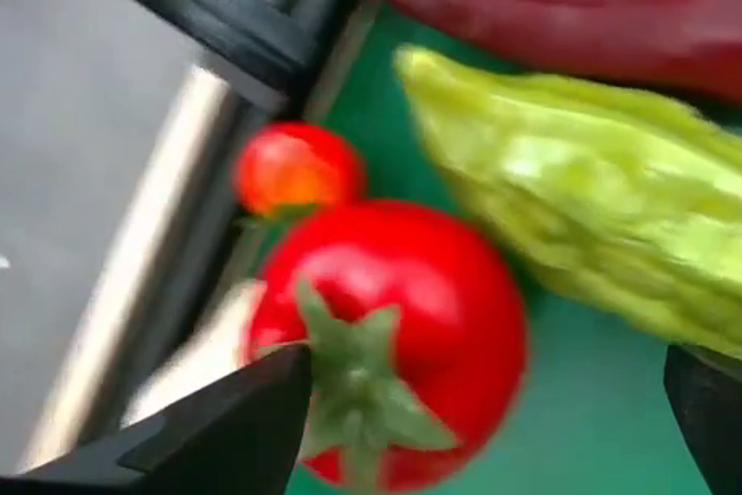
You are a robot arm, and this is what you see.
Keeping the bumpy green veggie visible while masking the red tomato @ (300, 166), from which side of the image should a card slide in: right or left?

left

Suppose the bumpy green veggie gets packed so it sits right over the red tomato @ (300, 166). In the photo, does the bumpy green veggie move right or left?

left

